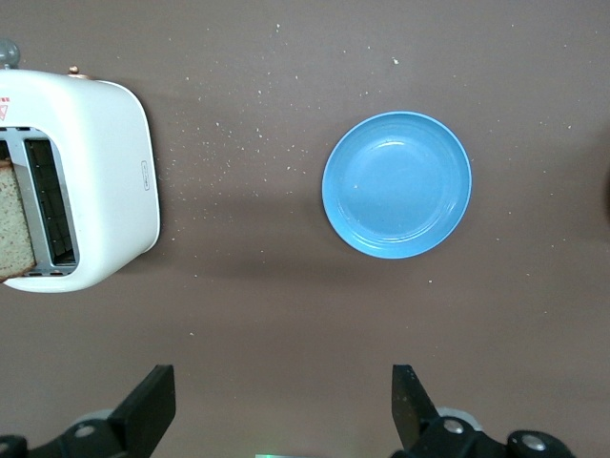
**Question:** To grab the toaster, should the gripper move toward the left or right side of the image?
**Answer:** Left.

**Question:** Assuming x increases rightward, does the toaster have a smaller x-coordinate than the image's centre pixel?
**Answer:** Yes.

